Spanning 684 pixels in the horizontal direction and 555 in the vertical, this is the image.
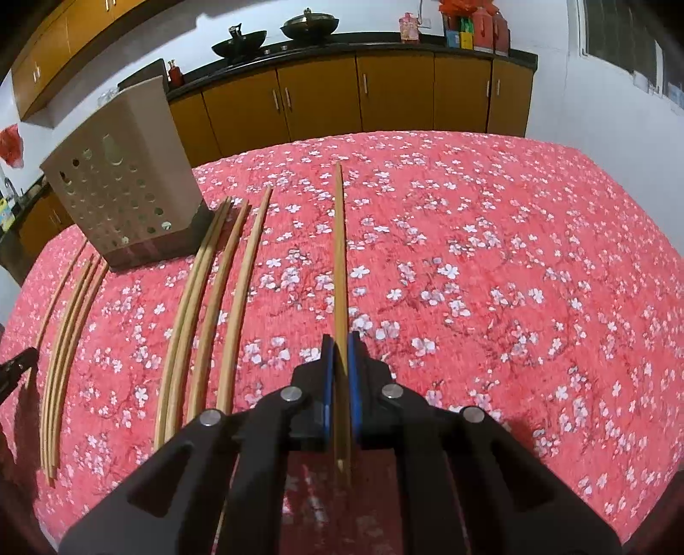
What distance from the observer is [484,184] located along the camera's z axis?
220 millimetres

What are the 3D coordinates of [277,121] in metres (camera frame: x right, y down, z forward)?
(-0.316, -0.778, 1.107)

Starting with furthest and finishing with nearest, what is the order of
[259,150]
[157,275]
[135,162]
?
[259,150] → [157,275] → [135,162]

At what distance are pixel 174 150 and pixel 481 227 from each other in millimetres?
244

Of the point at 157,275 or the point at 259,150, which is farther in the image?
the point at 259,150

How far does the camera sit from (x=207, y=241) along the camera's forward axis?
0.624 feet

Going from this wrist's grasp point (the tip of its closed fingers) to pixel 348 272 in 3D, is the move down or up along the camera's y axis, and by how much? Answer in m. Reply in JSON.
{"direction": "up", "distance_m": 0.040}

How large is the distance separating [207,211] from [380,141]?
0.719 feet

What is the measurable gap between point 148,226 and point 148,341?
9.3 cm

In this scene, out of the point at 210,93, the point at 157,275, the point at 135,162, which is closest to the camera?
the point at 135,162

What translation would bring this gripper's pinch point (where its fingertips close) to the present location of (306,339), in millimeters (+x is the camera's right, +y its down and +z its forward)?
(-19, -4, 6)

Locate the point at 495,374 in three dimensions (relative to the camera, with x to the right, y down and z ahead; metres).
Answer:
(0.077, 0.048, 0.108)

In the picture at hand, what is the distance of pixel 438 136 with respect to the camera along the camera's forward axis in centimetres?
30.3

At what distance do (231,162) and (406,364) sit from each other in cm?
31.7

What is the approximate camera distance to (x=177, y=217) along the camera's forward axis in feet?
0.555

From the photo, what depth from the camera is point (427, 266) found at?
0.518 ft

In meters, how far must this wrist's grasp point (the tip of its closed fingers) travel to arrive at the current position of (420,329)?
0.042

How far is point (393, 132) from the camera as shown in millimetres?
318

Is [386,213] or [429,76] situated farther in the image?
[429,76]

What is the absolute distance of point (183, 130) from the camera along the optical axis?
39.56 inches

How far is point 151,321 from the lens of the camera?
15.1 centimetres

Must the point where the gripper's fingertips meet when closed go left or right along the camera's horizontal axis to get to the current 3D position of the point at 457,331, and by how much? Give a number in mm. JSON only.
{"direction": "right", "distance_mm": 60}

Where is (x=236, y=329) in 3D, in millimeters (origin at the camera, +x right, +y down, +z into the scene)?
(-60, 29, 141)

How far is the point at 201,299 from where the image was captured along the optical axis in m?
0.159

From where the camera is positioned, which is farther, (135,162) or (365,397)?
(135,162)

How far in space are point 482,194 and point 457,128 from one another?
1.421 m

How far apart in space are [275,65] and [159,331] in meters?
1.269
